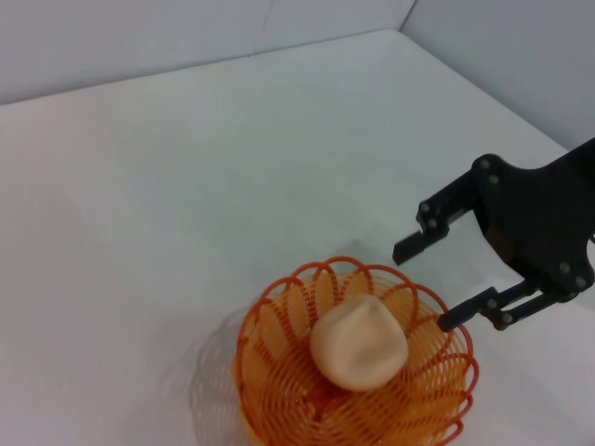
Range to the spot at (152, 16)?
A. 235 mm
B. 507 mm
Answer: B
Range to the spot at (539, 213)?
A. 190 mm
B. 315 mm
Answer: B
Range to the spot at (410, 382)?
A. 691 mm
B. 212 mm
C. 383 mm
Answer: C
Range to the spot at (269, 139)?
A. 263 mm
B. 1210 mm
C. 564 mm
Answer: C
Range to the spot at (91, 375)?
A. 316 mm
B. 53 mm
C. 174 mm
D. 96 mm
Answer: A
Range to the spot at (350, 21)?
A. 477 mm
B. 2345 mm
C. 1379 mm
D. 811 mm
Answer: D
